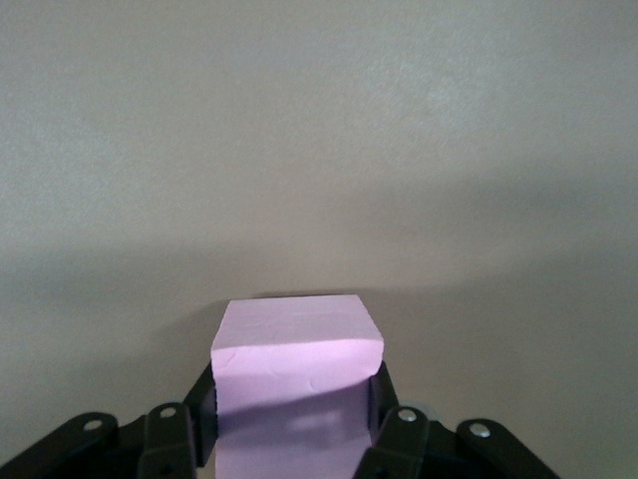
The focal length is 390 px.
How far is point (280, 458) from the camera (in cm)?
14.3
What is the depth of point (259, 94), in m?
0.186
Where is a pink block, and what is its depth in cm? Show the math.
Pixel: (295, 359)
Edge pixels: (216, 387), (367, 387)
Span in pixels = 367 − 216 = 151 px
Physical span ≈ 5.4 cm
Distance from the camera = focal length × physical span / span in pixels = 390 × 5.4 / 151 = 13.9 cm
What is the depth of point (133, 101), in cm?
18.1
